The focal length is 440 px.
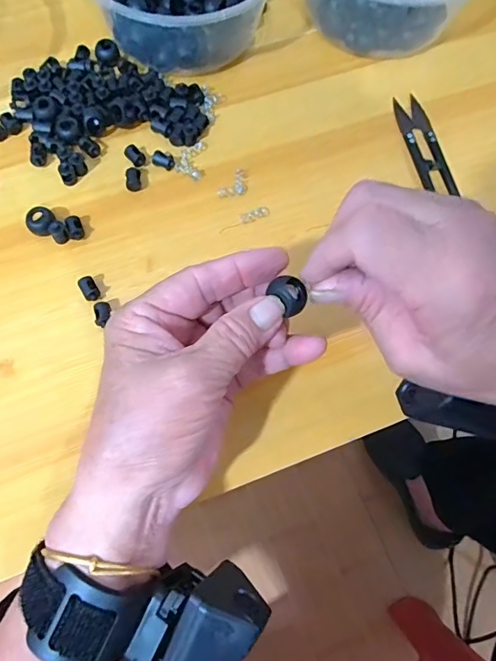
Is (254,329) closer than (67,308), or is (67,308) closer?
(254,329)

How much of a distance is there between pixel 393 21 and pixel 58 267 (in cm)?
29.5

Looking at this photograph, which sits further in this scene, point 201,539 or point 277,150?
point 201,539

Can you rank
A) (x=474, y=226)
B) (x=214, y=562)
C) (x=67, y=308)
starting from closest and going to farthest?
(x=474, y=226), (x=67, y=308), (x=214, y=562)

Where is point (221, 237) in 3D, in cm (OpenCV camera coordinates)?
(-1.8, -5.8, 28.8)

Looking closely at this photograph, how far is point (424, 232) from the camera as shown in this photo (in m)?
0.158

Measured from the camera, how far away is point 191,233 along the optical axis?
11.31 inches

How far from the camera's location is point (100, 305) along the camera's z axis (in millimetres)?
256

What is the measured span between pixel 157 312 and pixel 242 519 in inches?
22.43

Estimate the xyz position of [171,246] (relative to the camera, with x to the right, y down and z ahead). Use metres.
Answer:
(-0.049, -0.052, 0.283)

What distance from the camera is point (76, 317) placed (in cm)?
25.5

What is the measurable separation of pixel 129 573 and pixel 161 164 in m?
0.243

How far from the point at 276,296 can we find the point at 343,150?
0.181 metres

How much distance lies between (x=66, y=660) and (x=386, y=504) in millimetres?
636

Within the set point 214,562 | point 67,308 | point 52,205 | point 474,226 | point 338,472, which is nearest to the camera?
point 474,226

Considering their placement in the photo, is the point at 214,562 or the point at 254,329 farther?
the point at 214,562

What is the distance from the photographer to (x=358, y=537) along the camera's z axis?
26.72 inches

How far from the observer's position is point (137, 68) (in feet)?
1.066

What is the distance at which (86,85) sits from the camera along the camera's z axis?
0.310 metres

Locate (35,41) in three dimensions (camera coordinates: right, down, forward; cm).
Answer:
(-16.1, -21.6, 33.6)

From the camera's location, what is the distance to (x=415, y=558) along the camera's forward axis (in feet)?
2.201

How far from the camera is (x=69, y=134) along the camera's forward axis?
0.295 m

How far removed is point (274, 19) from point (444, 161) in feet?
0.570
